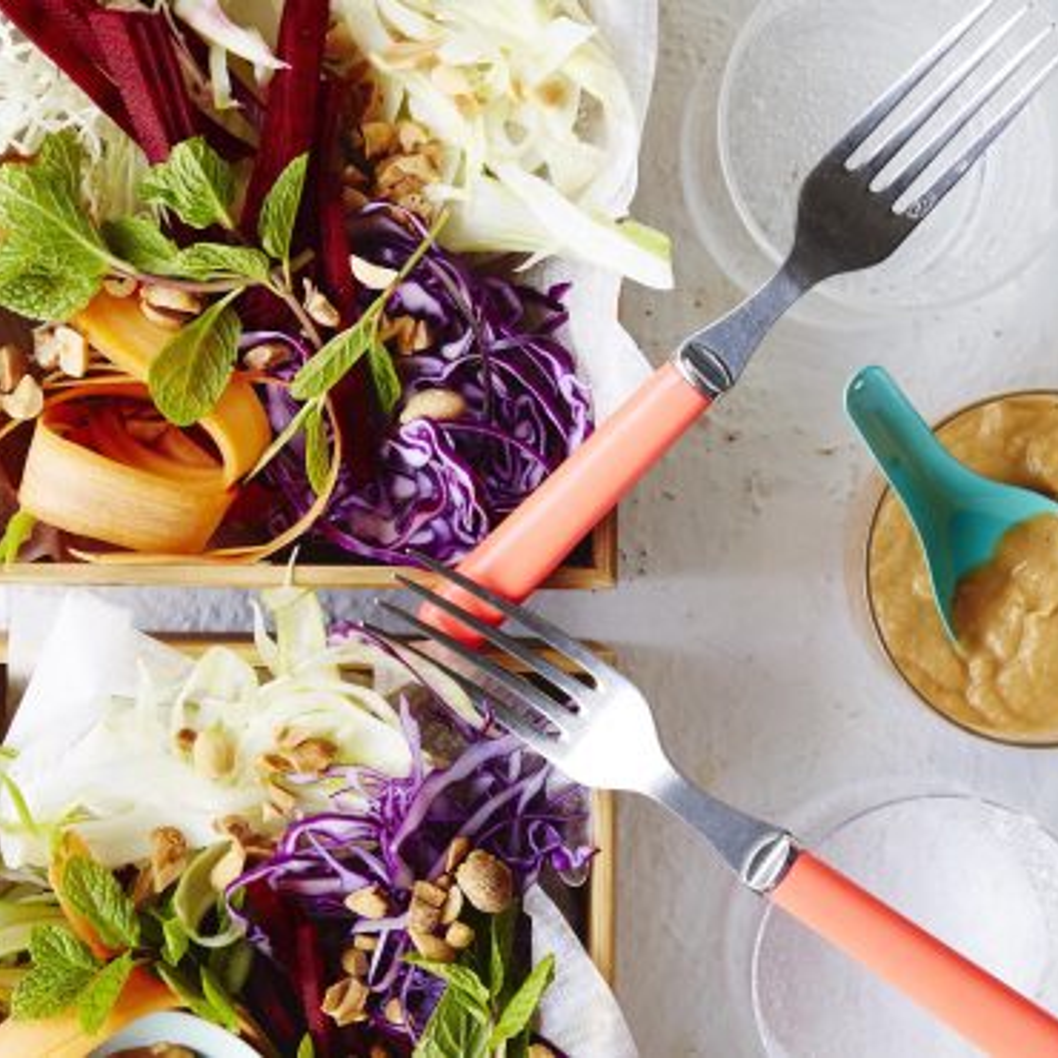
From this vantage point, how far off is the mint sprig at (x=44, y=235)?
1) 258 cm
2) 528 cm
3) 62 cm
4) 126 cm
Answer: 3
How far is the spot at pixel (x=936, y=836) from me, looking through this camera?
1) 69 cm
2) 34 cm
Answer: 1
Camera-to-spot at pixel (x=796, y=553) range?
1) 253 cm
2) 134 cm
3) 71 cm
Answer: 3
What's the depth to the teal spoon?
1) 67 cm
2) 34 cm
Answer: 1
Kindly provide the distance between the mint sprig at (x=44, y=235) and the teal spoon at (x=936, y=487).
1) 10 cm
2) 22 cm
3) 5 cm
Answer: 2
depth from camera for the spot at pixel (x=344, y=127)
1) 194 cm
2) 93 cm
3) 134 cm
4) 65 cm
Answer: 4
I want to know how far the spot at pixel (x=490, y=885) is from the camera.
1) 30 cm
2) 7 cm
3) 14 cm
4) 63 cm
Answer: 4
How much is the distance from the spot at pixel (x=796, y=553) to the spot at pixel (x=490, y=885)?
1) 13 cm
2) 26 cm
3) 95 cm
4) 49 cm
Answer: 1
